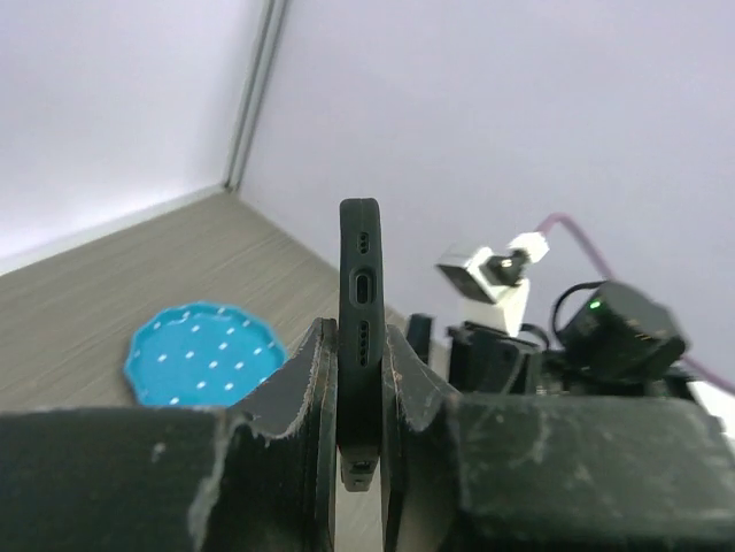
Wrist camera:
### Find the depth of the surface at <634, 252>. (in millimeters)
649 mm

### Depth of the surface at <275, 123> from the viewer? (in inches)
33.0 in

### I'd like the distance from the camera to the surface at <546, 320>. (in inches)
29.7 in

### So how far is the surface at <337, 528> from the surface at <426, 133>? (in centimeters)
56.9 cm

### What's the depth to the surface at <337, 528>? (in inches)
19.7 in

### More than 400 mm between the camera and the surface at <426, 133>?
yes

